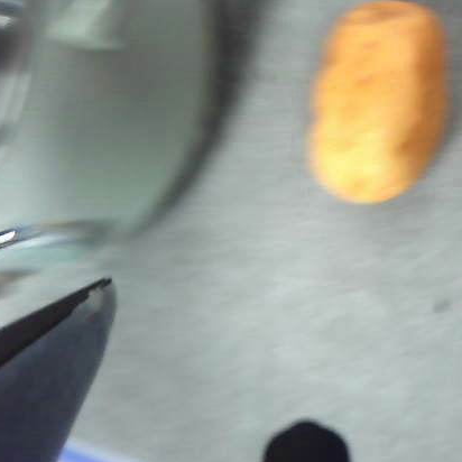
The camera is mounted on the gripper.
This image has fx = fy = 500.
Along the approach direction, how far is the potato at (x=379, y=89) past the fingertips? Approx. 10.9 cm
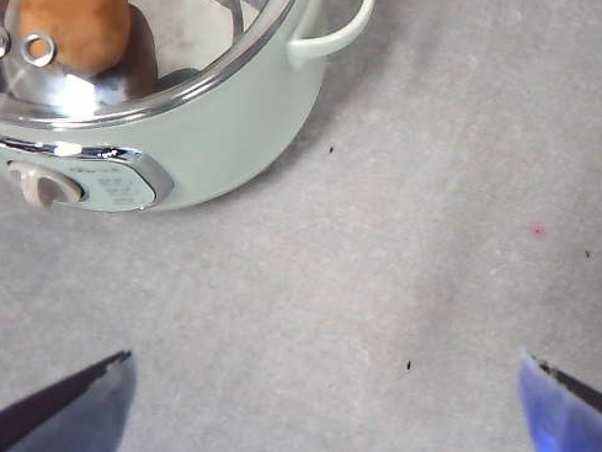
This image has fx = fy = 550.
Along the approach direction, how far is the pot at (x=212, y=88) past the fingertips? Approx. 17.3 cm
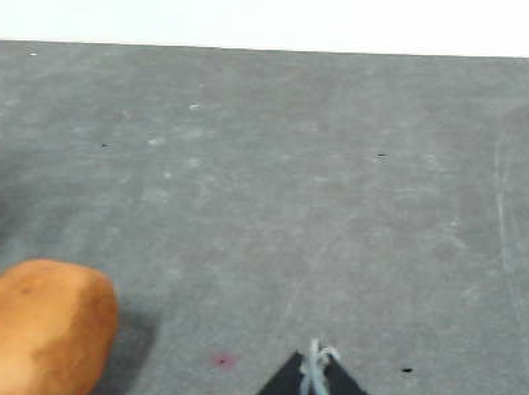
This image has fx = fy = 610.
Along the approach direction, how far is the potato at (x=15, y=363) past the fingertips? Approx. 8.3 cm
